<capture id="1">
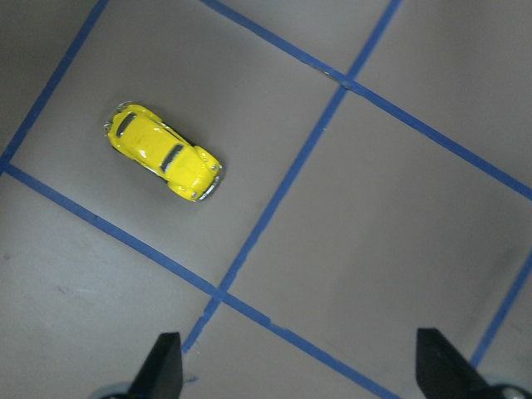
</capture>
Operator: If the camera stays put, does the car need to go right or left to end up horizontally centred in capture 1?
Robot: right
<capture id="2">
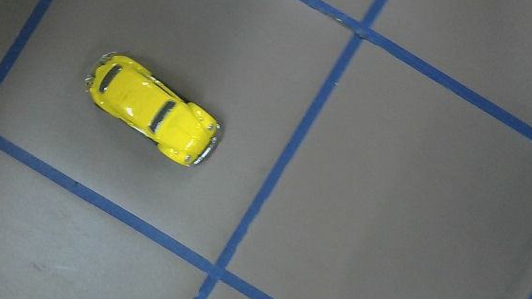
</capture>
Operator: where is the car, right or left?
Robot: left
